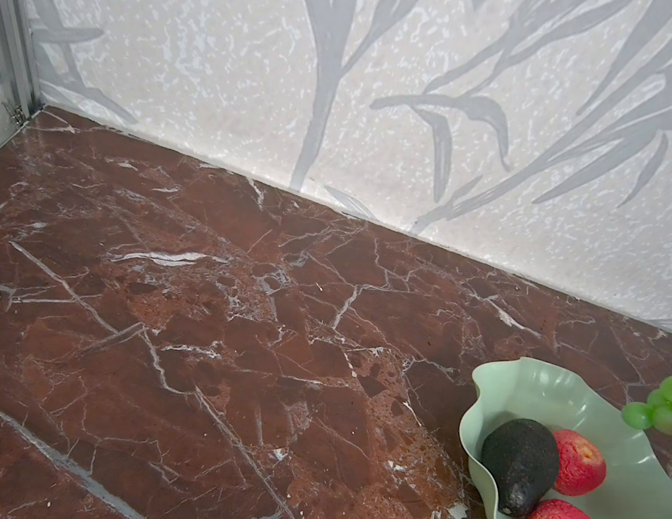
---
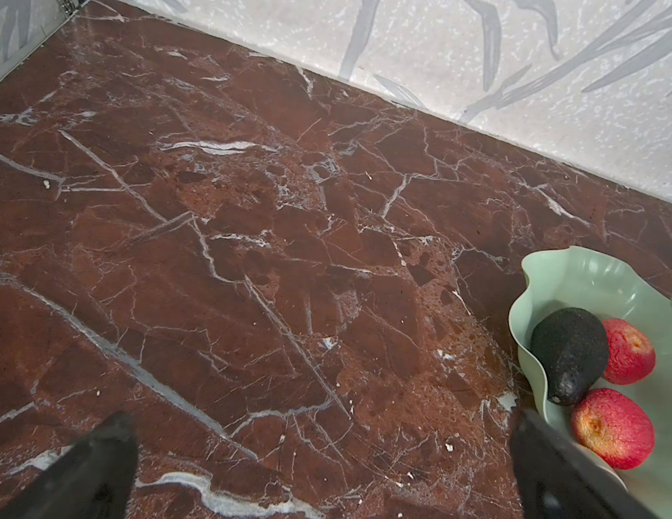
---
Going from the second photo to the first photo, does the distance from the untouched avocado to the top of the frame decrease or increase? Increase
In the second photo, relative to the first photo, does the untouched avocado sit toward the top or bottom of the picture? Top
